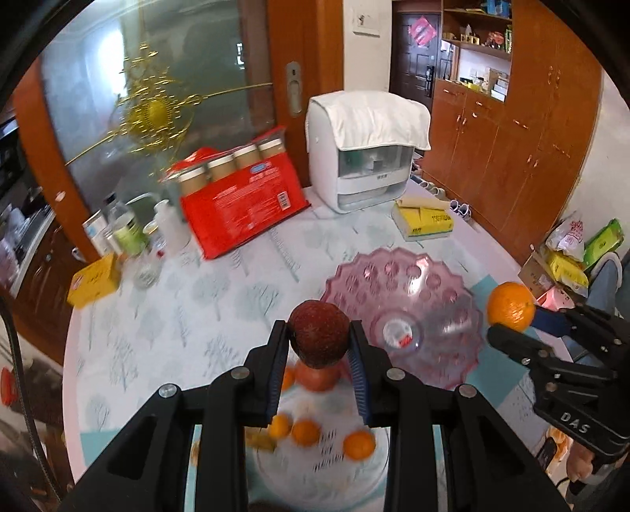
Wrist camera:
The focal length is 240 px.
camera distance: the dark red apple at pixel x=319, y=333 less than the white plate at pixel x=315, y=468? yes
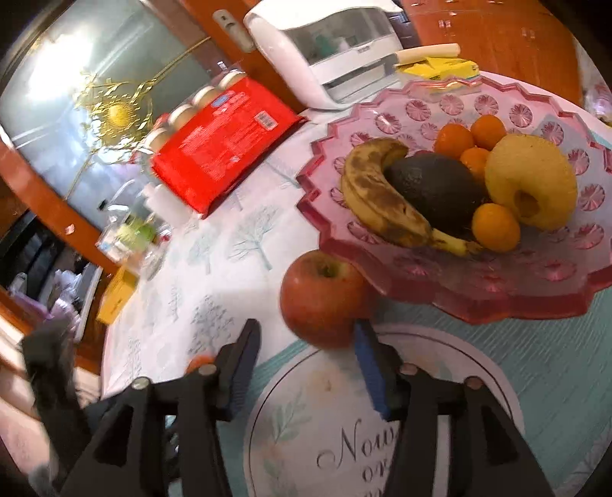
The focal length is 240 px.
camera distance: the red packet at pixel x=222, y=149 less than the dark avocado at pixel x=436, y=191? no
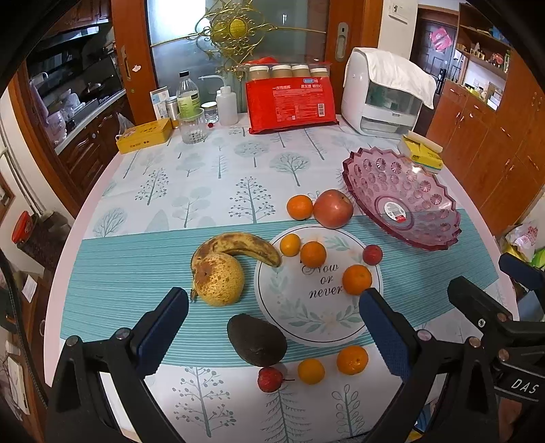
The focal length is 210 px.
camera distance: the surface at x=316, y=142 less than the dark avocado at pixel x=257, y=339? no
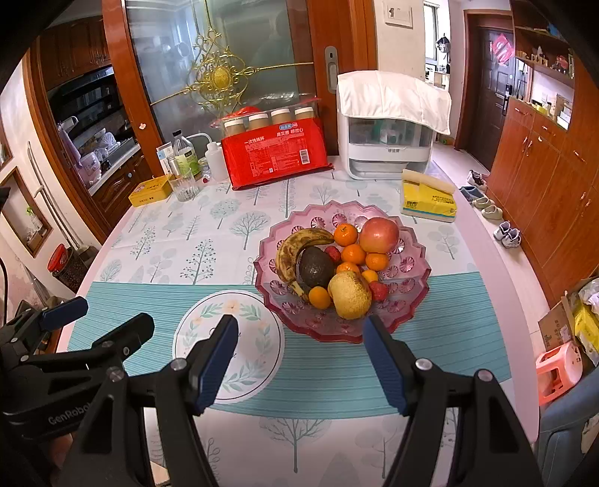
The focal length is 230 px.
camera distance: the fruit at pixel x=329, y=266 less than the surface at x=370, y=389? no
